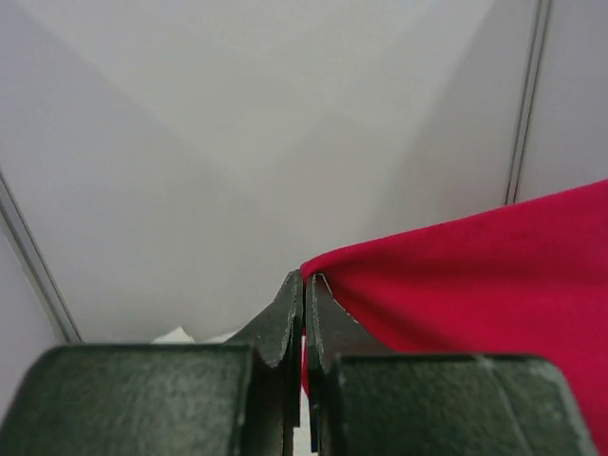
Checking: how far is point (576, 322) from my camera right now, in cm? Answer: 16.1cm
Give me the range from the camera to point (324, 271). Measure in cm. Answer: 14.3cm
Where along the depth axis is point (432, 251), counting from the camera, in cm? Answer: 14.1cm
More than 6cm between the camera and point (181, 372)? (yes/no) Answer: No
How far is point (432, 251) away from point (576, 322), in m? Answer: 0.080m
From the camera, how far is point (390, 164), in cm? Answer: 93.1cm
